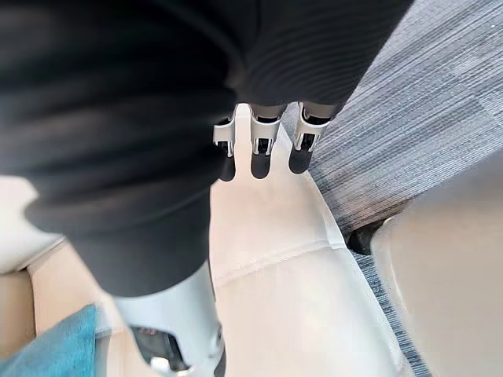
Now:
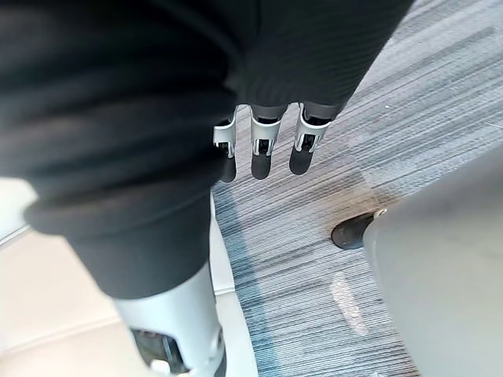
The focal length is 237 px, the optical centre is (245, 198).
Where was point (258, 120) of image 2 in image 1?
on the gripper
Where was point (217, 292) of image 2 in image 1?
[337, 249]
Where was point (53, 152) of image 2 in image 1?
on the gripper
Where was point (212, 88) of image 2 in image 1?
on the gripper
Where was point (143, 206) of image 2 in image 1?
on the gripper
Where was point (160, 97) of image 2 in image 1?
on the gripper
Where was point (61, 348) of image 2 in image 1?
hidden
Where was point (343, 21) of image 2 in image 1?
on the gripper
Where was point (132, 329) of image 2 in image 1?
on the gripper
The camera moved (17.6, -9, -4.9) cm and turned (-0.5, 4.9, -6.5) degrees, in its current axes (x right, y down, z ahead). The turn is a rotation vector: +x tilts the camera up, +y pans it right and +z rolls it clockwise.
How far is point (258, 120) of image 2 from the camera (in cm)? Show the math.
Same point in image 1: it moves with the camera, so can't triangulate
Estimated depth ~ 13.9 cm
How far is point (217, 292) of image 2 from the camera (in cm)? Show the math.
Same point in image 1: (337, 249)
Lens distortion: small
Without the rotation = (337, 249) rotated by (0.5, -4.9, 6.5) degrees = (308, 254)
Parallax in x = 308 - 217 = 91 px
Pixels from centre = 308 - 245 = 63 px
Depth = (focal length * move right - pixels from centre * move ahead) / parallax = (237 * 17.6 - 63 * (-4.9)) / 91 = (4171.2 - (-308.7)) / 91 = 4479.9 / 91 = 49.2 cm
